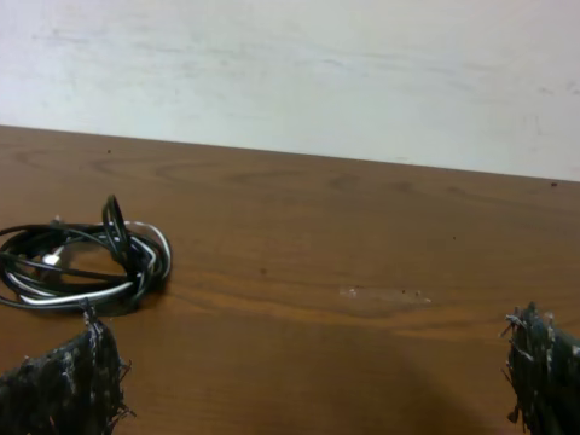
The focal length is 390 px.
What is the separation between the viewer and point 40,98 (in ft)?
2.00

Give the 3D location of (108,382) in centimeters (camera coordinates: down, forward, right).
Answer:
(3.9, 9.3, -4.2)

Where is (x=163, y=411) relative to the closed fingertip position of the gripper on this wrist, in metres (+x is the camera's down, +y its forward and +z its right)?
(0.087, 0.154, -0.083)

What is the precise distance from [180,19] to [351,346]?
46.9 cm

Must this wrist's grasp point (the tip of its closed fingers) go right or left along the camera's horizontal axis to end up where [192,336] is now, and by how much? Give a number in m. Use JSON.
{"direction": "left", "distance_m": 0.077}

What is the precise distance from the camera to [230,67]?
54.7 cm

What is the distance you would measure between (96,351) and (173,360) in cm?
21.0

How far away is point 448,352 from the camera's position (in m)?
0.29

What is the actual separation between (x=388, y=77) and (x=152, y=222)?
1.167ft

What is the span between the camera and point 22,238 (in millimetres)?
351

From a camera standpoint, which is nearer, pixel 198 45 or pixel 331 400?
pixel 331 400

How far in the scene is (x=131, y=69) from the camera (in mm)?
569

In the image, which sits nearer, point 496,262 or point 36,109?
point 496,262

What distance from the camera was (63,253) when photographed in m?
0.38

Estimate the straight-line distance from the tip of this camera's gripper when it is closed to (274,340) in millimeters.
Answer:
213

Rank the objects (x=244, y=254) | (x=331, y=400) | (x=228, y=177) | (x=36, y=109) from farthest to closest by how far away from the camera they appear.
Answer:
(x=36, y=109)
(x=228, y=177)
(x=244, y=254)
(x=331, y=400)

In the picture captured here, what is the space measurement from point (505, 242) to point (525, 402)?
1.264 ft

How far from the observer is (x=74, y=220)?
1.406ft

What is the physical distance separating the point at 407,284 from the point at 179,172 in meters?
0.34

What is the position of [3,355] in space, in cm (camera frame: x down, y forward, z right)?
(9.7, 28.2, -20.1)

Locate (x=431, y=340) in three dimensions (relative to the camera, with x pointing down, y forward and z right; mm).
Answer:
(96, 302, 111)

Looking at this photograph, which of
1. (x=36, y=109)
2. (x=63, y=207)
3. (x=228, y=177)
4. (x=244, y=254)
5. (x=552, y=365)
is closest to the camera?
(x=552, y=365)

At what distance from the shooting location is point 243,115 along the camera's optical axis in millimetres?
580

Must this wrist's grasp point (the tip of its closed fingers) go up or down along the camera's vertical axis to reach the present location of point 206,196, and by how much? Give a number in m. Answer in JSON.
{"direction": "up", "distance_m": 0.060}

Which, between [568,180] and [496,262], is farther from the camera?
[568,180]

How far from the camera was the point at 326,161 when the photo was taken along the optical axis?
57.9 cm

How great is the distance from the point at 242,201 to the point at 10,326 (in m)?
0.25
